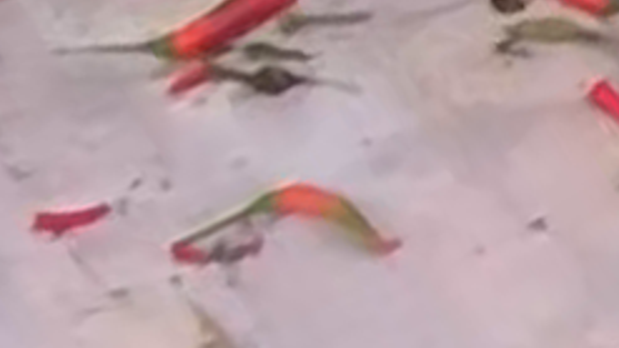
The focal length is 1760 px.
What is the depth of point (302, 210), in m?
0.53
